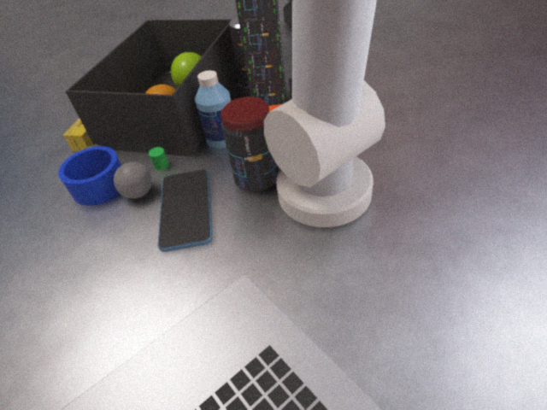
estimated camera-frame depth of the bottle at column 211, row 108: 0.641 metres
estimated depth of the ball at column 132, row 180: 0.589 metres
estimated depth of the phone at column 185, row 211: 0.584 metres
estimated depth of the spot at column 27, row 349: 0.461 metres
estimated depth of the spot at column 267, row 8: 0.640 metres
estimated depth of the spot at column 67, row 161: 0.635 metres
